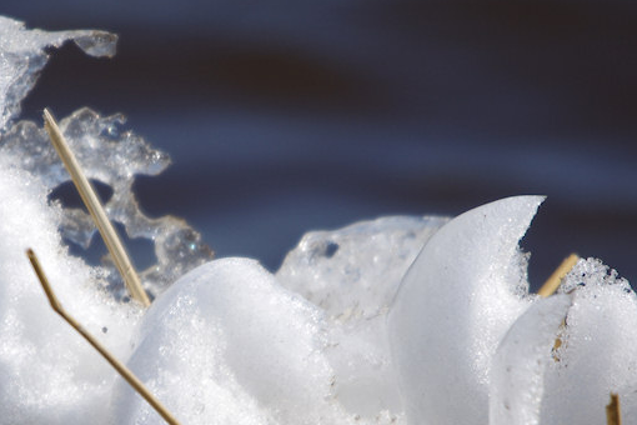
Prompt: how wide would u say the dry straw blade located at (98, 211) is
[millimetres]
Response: 6

